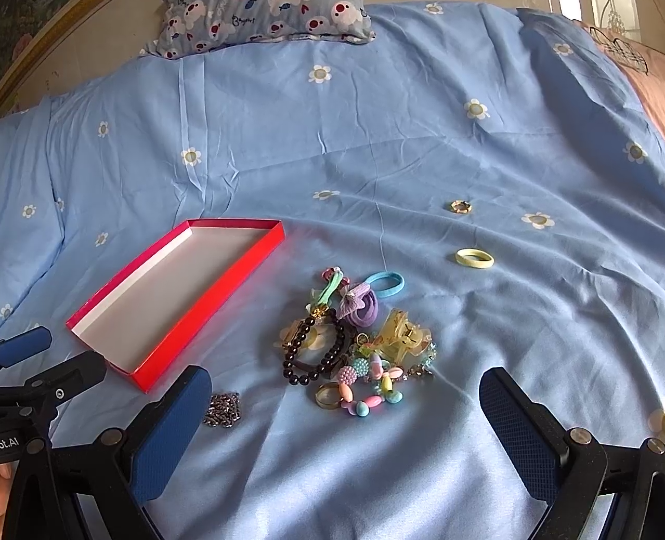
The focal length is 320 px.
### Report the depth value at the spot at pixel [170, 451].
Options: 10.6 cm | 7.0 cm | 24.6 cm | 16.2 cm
7.0 cm

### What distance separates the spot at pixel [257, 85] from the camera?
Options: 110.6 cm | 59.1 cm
59.1 cm

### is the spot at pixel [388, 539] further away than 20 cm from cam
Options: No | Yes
No

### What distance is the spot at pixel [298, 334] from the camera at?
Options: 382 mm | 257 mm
257 mm

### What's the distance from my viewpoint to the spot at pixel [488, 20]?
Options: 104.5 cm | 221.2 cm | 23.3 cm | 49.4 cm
49.4 cm

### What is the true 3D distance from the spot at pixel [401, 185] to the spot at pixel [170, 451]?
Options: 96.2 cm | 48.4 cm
48.4 cm

